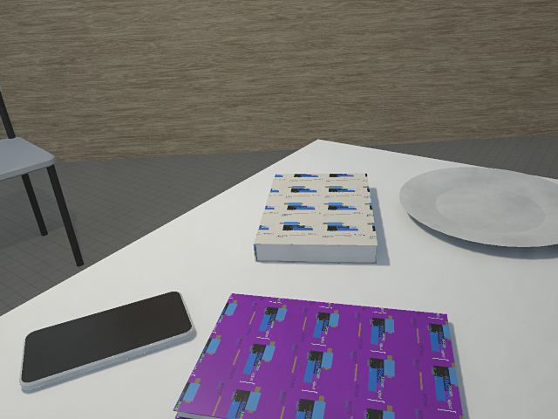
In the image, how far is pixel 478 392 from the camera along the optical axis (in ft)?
1.156

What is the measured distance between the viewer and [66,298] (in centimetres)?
48.9

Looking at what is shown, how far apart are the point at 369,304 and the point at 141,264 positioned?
0.271 m

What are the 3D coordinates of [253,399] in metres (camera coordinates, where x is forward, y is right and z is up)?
(0.347, -0.020, -0.146)

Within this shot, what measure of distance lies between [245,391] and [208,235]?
0.271 metres

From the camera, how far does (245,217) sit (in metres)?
0.631

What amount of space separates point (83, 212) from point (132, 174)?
490 millimetres

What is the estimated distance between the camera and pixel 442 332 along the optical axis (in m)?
0.399

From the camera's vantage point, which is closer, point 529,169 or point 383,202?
point 383,202

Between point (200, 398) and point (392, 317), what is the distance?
18.7cm

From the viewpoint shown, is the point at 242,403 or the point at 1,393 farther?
the point at 1,393

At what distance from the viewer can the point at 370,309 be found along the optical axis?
1.415 ft

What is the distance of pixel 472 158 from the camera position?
102.21 inches

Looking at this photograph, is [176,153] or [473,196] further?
[176,153]

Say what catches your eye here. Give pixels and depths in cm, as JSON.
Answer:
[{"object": "book", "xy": [323, 363], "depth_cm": 37.5}, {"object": "plate", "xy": [485, 205], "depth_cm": 61.6}, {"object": "phone", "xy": [103, 339], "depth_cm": 41.7}]

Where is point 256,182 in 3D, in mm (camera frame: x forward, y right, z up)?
(739, -36, 45)

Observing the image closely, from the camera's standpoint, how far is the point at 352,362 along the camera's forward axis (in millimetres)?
374

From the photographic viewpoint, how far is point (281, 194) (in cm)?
63.4
